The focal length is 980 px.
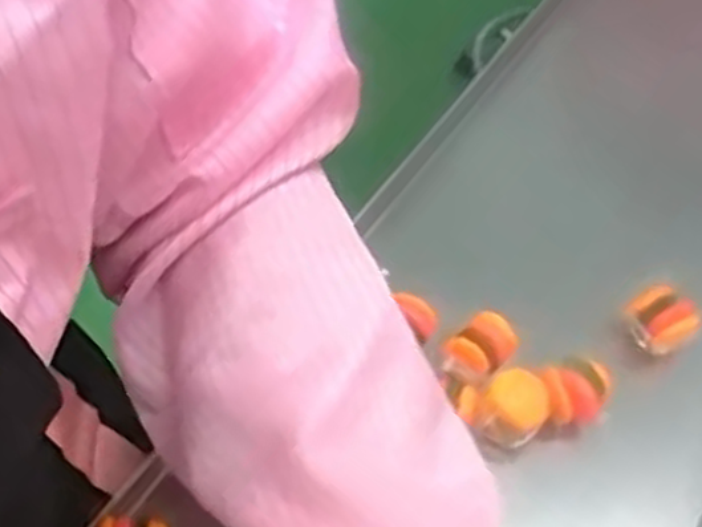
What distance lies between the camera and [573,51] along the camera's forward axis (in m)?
1.522

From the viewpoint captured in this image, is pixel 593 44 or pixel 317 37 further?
pixel 593 44

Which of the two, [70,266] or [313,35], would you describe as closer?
[70,266]

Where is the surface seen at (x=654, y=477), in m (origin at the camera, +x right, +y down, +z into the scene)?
(0.507, 0.358, 1.647)

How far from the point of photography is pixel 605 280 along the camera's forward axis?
172.5 cm

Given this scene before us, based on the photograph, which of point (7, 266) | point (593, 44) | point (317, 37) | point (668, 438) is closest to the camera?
point (7, 266)

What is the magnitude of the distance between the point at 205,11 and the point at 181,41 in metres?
0.013

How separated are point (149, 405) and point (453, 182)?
1.515m

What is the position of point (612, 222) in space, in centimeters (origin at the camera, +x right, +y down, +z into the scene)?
(42.5, -6.5, 163.7)

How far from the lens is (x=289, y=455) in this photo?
0.323 metres

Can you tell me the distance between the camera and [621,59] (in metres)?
1.452

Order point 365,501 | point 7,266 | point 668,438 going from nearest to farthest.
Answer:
point 7,266 < point 365,501 < point 668,438

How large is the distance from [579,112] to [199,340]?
132.4 cm

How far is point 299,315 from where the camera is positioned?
0.343 m

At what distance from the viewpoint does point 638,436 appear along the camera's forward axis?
5.574ft

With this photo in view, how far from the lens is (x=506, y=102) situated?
1680 millimetres

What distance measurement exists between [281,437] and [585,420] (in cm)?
21.6

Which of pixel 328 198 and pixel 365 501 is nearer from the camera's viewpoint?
pixel 365 501

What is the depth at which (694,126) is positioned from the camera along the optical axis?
4.676ft

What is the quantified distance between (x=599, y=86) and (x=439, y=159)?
1.339 feet

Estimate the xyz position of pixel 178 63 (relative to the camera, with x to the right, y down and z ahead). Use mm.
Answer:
(-55, -63, 314)

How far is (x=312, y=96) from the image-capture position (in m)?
0.367

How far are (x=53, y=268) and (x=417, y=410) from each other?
0.148 metres
